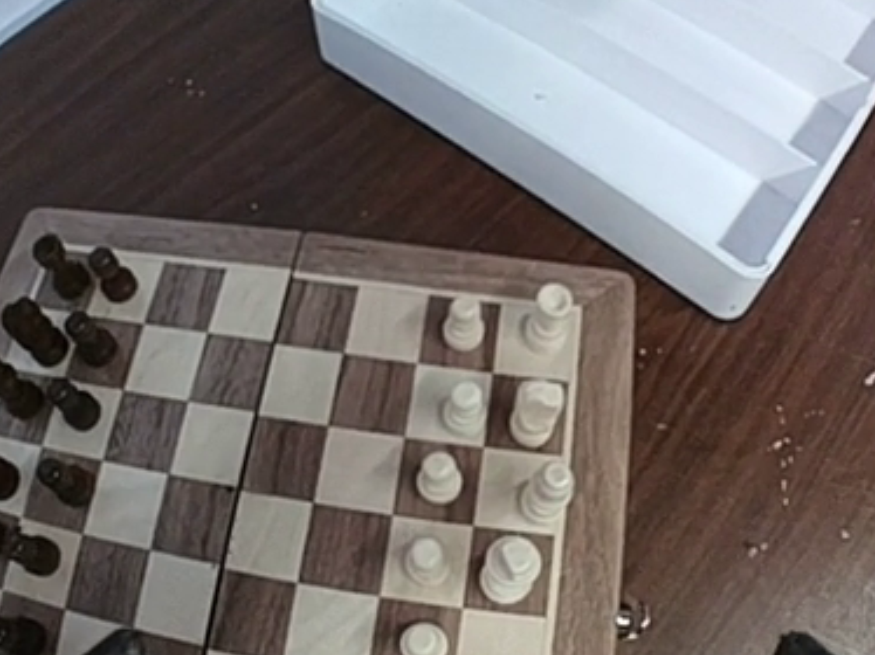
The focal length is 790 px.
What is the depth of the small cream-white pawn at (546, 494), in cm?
28.4
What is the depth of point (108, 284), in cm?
31.4
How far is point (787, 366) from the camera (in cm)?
33.3
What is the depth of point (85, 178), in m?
0.385
